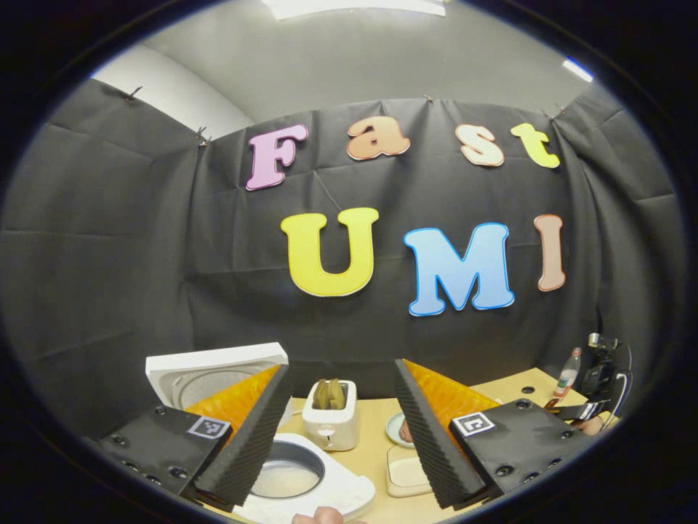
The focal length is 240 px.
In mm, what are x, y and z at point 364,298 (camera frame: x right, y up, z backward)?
(51, -133, -745)

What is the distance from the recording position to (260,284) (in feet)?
2.622

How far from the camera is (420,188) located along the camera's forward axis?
73.5 cm

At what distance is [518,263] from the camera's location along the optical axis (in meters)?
0.619

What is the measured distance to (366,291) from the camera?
746mm

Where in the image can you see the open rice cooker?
(297, 477)

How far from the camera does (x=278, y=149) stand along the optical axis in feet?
2.932

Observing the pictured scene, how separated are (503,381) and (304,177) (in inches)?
46.89

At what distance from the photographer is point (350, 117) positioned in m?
0.842

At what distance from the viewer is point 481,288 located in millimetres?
659

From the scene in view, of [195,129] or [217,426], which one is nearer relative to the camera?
[217,426]

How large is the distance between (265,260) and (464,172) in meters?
0.804

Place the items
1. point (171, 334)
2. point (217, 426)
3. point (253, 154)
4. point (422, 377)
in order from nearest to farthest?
point (217, 426)
point (422, 377)
point (171, 334)
point (253, 154)

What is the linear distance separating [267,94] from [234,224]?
2.424 metres

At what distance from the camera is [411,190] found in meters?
0.745

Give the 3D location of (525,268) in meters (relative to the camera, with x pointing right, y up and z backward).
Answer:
(0.586, -0.023, -0.609)

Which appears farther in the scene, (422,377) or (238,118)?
(238,118)

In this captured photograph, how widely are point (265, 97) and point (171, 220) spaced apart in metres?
2.408
